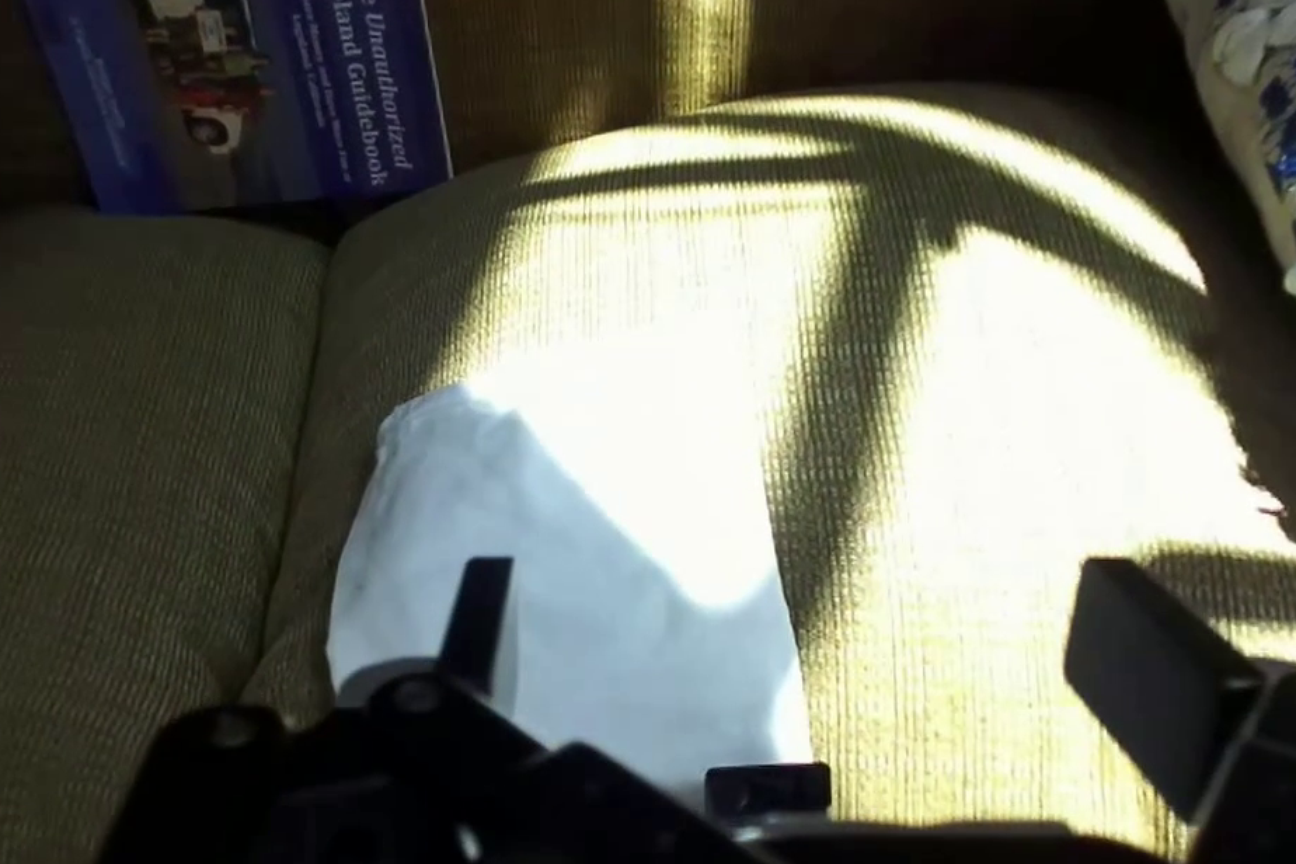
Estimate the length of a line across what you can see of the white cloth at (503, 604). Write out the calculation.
Actual size ≈ 17.8 cm
Opposite edges: (329, 639), (773, 552)
Size in pixels = √((773 - 329)² + (639 - 552)²) = 452 px
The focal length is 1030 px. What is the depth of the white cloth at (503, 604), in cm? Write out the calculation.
Depth = focal length × actual size / size in pixels = 1030 × 17.8 / 452 = 40.6 cm
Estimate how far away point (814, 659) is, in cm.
39.8
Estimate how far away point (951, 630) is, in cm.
39.3
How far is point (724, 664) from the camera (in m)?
0.392
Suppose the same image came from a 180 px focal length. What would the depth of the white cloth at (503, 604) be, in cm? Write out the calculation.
Depth = focal length × actual size / size in pixels = 180 × 17.8 / 452 = 7.1 cm
